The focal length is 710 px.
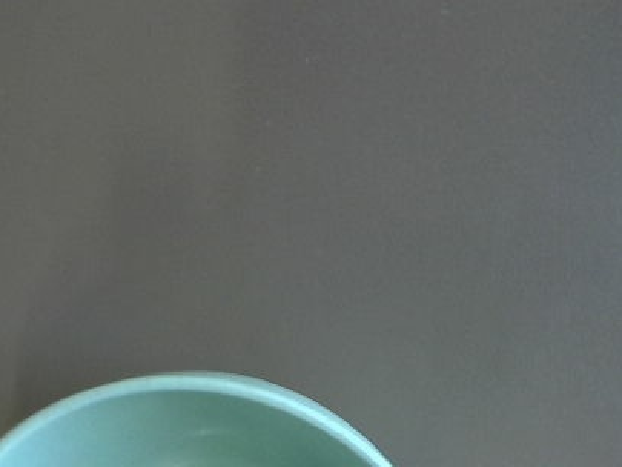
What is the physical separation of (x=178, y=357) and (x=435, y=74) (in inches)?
4.56

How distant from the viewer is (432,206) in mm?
213

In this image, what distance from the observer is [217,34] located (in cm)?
21.2

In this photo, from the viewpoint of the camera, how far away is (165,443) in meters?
0.208

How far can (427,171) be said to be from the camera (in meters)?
0.212

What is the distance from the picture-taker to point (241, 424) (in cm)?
20.4

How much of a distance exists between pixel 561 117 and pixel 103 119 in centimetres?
13.6

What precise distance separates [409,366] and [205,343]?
6.3cm

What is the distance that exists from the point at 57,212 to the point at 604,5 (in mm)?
173

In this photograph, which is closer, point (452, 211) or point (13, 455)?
point (13, 455)

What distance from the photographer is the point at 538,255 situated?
0.212m

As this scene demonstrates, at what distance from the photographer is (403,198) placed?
0.213 meters

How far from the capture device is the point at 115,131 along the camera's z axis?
216 millimetres

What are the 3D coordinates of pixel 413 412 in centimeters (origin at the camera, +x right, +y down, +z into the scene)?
(3.1, 5.5, 21.8)

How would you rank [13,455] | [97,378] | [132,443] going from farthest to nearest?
[97,378], [132,443], [13,455]

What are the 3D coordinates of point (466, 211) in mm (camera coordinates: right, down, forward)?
(46, -7, 212)

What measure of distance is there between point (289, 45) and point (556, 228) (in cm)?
9.6

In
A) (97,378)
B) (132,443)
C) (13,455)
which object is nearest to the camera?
(13,455)

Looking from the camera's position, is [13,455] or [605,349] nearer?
[13,455]

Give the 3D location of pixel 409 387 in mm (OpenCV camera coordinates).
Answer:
(30, 47, 217)

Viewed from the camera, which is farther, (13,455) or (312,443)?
(312,443)

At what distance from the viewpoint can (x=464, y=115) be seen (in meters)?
0.210
